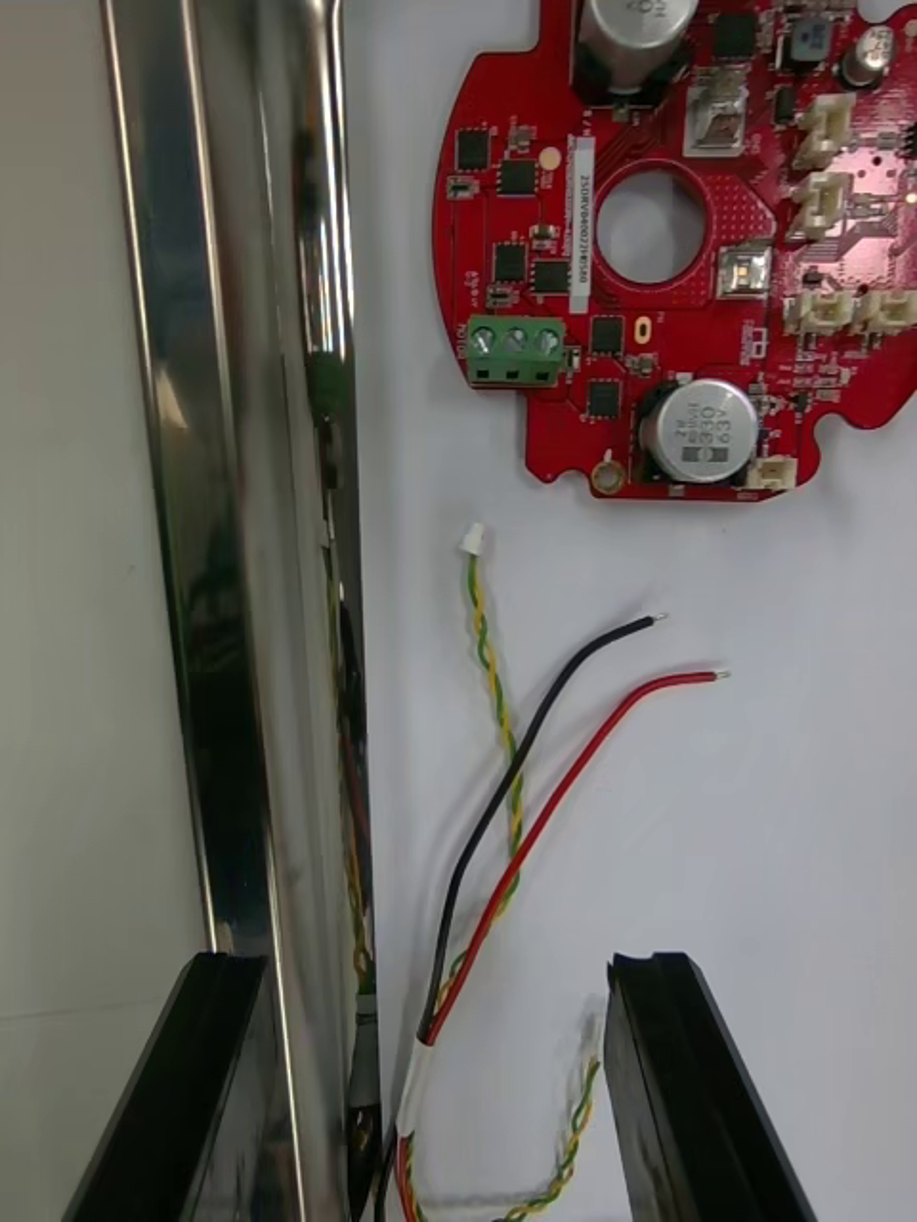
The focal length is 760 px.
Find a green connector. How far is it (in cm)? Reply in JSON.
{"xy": [495, 350], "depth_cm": 11.7}
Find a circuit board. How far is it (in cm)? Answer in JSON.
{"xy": [801, 155], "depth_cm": 11.9}
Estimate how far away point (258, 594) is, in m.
0.110
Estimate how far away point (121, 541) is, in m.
0.133
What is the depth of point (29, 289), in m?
0.124
